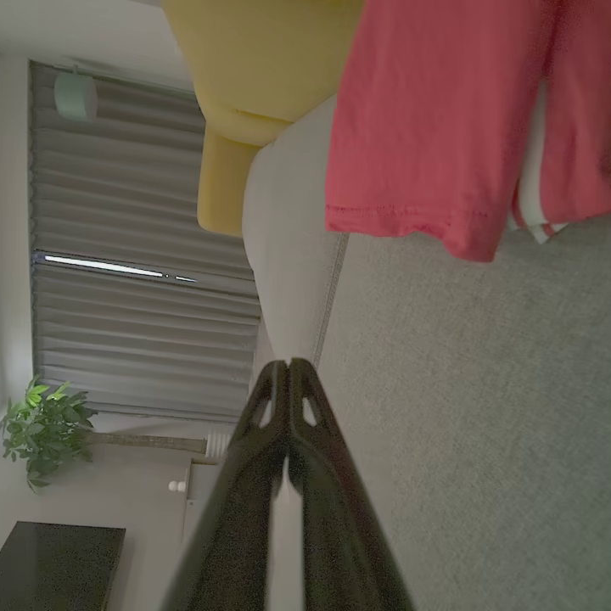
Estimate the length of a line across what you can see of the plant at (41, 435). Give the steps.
Actual size ≈ 72.3 cm
Edges: (13, 460), (84, 400)
Apparent size = sqrt((84 - 13)^2 + (460 - 400)^2) = 93 px
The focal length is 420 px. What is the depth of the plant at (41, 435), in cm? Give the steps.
Distance from the camera = focal length * actual size / apparent size = 420 * 72.3 / 93 = 326.5 cm
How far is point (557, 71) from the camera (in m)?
0.122
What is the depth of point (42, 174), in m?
3.331
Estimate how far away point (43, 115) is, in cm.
318.5
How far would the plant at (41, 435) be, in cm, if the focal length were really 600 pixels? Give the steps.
Distance from the camera = focal length * actual size / apparent size = 600 * 72.3 / 93 = 466.5 cm
